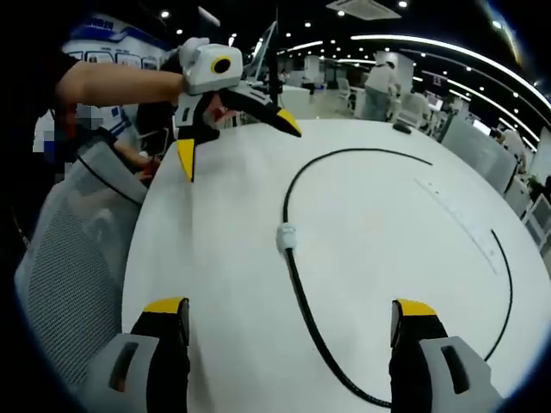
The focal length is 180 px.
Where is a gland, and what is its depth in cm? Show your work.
Location: (284, 237)
Endpoints: (285, 223), (285, 249)
Size in the image = 249 - 223 = 26 px
True size: about 3.2 cm
Depth = focal length * true size / size in the image = 180 * 3.2 / 26 = 22.2 cm
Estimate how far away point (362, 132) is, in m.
0.53
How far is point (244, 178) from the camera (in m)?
0.32
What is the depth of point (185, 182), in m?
0.32
